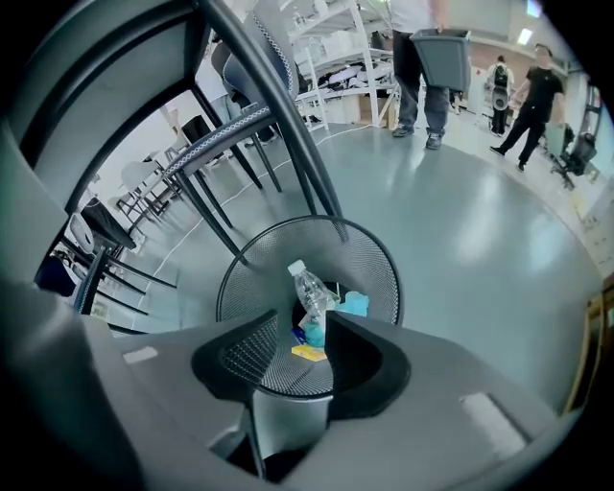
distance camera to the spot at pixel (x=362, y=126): 1117 mm
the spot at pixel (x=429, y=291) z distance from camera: 321 mm
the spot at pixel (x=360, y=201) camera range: 574 mm
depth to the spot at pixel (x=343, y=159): 812 mm
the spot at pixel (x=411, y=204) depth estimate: 491 mm
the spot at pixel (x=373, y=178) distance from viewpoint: 634 mm
